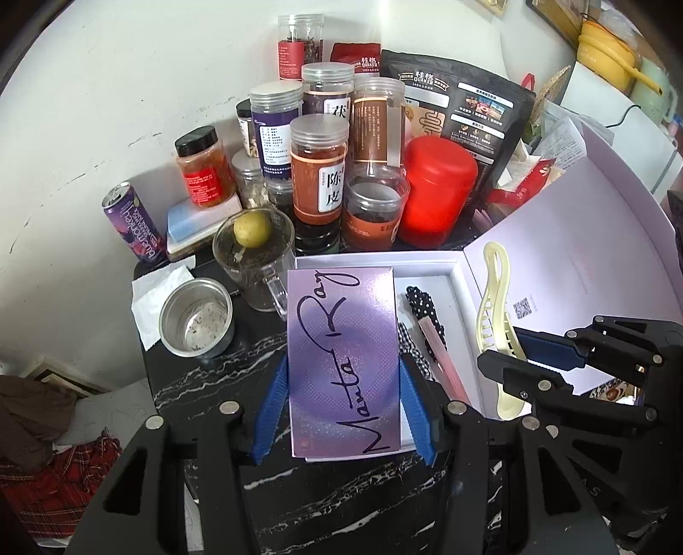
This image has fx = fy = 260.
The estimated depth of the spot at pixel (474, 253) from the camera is 304 mm.
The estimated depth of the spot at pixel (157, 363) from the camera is 279 mm.
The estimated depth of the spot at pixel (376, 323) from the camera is 114 mm.
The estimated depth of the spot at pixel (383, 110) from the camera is 225 mm.
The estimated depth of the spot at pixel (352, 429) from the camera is 102 mm.
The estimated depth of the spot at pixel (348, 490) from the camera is 223 mm.
